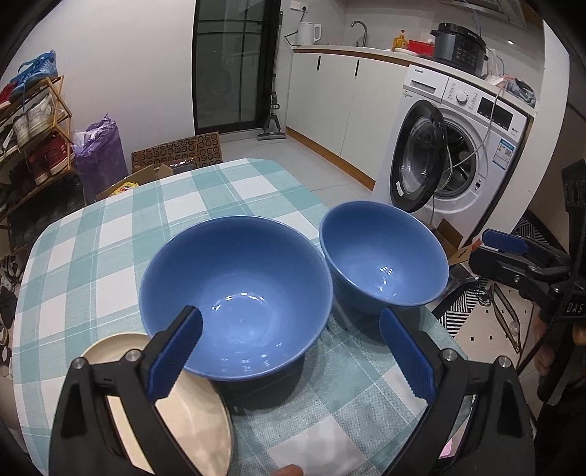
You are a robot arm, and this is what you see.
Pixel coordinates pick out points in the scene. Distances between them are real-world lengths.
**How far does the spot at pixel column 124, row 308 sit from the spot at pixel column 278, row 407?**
23.2 cm

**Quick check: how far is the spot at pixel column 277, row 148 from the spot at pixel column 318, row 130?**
37.7 cm

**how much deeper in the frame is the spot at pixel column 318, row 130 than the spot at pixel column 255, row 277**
132.6 cm

